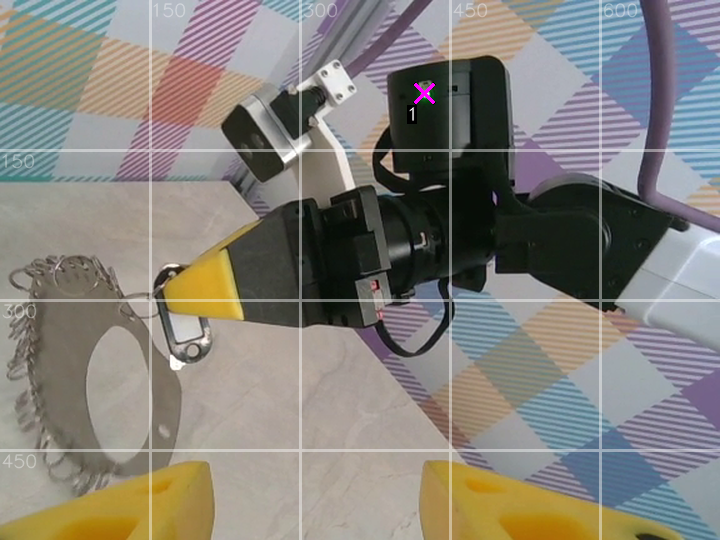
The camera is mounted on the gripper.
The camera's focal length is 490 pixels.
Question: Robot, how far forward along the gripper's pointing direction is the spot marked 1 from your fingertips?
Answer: 22.4 cm

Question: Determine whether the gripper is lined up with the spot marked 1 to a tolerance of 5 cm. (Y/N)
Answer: N

